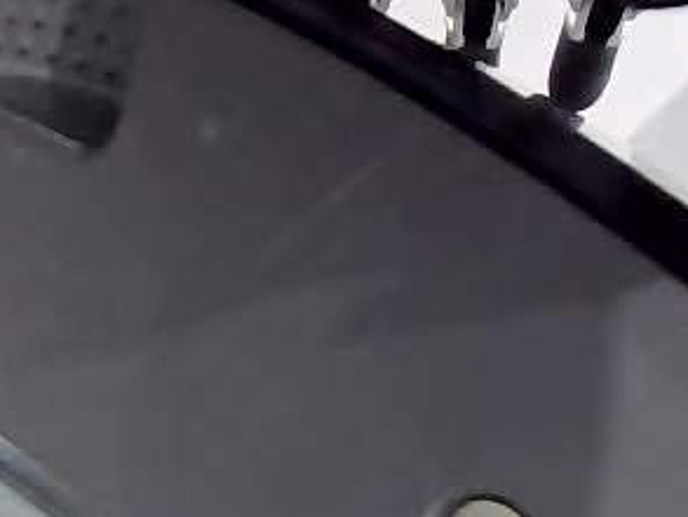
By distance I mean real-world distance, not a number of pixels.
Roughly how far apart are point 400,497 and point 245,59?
0.145ft

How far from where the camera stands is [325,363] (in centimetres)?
7.0

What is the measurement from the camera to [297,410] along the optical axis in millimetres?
71

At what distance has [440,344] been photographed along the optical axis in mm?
64

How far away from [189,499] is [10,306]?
3.3 centimetres

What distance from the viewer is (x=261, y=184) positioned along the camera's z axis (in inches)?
2.86

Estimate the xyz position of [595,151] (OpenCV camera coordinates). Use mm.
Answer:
(22, -9, 59)

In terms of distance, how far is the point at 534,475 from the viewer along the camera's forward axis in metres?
0.060

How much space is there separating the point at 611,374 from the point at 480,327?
12mm

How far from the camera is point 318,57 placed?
0.068 metres

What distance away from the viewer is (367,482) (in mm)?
68

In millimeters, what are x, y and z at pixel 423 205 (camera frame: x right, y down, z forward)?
(7, -5, 63)

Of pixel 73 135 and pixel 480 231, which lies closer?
pixel 480 231

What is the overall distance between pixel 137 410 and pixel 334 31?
4.5 centimetres

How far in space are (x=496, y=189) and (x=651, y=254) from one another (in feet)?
0.047

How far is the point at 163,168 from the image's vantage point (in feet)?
0.260

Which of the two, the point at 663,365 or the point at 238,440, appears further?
the point at 238,440

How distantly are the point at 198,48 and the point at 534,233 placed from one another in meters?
0.040

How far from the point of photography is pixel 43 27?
0.092 m

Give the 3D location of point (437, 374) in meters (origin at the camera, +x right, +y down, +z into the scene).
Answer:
(0.008, 0.010, 0.064)
